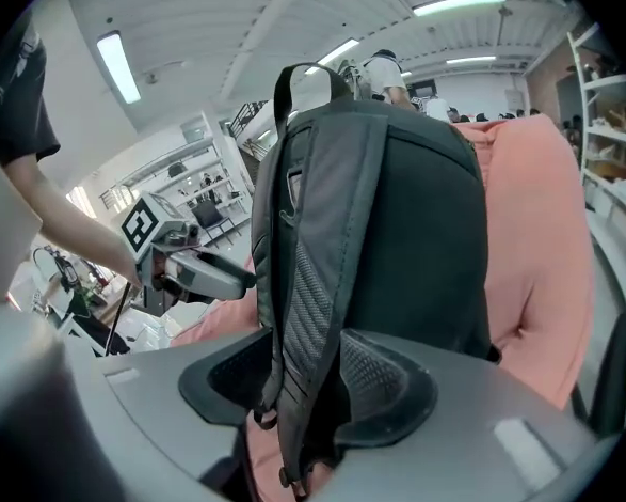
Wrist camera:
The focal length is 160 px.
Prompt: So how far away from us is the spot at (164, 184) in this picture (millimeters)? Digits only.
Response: 2097

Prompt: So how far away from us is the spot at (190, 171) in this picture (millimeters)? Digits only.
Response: 2308

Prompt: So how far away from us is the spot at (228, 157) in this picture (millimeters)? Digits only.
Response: 2951

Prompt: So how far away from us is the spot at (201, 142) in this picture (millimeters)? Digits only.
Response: 2354

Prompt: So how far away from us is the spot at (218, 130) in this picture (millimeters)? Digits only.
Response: 2637

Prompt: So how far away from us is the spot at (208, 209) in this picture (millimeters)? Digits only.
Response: 2363

